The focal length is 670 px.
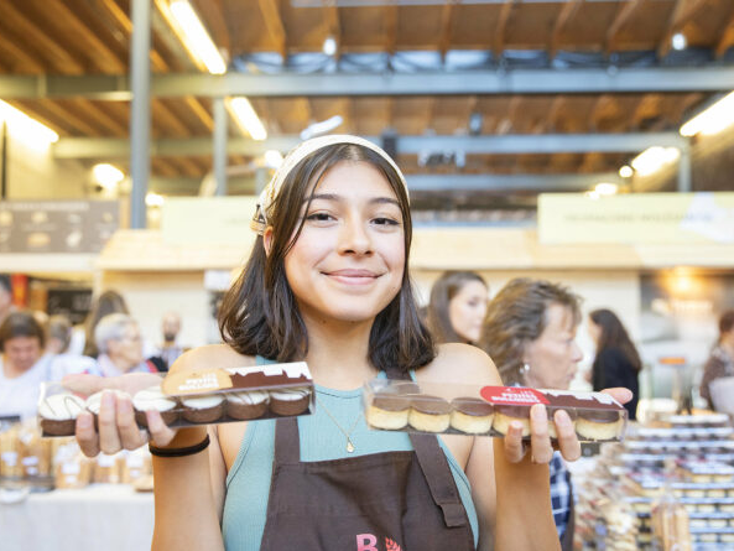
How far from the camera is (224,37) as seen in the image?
8.91m

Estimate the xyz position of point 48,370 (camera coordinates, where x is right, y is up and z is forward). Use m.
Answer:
(-1.96, -0.59, 4.10)

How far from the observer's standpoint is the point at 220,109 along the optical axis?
9.53 meters

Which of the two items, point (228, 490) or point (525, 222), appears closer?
point (228, 490)

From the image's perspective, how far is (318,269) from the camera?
107 centimetres

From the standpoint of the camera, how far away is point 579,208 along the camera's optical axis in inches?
238

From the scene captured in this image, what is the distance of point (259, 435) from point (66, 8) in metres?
8.58

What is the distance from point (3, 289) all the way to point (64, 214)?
1101 millimetres

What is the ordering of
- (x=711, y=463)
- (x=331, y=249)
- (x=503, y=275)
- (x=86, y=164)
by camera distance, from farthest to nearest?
(x=86, y=164) > (x=503, y=275) > (x=711, y=463) > (x=331, y=249)

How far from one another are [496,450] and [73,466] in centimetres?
277

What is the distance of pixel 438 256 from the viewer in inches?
235

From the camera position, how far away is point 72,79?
9809 millimetres

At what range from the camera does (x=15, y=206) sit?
6220mm

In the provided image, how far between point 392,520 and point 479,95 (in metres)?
9.12

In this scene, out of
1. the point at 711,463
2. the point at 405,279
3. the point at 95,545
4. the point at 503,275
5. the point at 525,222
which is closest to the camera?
the point at 405,279

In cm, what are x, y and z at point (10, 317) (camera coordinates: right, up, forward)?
(-221, -26, 412)

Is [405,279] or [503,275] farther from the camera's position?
[503,275]

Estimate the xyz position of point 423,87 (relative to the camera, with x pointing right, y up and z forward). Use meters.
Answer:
(0.78, 2.60, 9.34)

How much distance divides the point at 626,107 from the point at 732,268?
7011 millimetres

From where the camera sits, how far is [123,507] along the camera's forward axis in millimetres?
3099

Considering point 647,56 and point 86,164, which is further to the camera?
point 86,164

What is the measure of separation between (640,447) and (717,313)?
15.4ft

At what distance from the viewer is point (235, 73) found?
9.35 meters
